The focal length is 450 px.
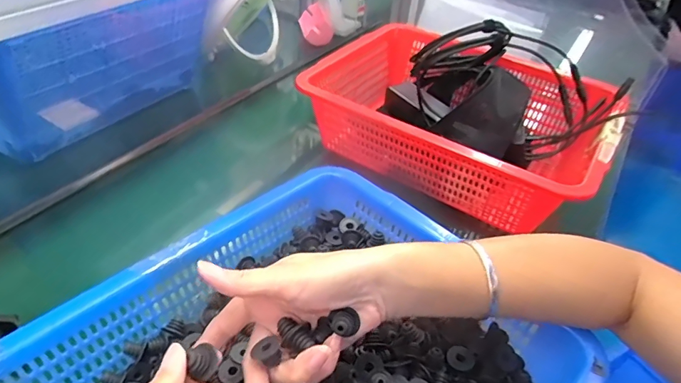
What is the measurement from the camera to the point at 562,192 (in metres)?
0.474

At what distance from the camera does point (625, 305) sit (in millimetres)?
331

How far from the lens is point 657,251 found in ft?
7.158

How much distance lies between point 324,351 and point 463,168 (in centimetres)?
34.4

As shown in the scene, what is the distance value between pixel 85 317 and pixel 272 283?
0.163m

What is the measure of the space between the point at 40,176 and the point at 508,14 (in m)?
0.897

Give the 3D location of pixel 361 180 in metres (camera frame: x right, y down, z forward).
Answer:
(0.021, -0.012, 0.463)

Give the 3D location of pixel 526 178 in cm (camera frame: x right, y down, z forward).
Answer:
(20.0, -1.4, 49.0)

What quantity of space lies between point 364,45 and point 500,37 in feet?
0.689

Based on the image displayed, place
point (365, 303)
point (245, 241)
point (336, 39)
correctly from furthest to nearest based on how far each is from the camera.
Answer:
point (336, 39)
point (245, 241)
point (365, 303)

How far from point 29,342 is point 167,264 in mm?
106

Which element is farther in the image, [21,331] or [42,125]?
[42,125]

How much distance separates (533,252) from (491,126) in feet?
1.111

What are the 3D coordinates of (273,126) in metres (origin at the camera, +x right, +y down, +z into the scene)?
(-0.156, -0.150, 1.034)

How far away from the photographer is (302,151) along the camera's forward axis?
4.047 ft

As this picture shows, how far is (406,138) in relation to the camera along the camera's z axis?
56.6cm

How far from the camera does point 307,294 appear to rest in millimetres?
277

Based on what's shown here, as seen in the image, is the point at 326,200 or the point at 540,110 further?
the point at 540,110

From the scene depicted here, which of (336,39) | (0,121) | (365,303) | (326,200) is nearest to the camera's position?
(365,303)

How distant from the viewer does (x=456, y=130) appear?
62.1cm

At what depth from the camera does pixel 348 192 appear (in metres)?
0.459

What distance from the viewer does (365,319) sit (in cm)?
29.9

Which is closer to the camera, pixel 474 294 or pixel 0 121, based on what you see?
pixel 474 294
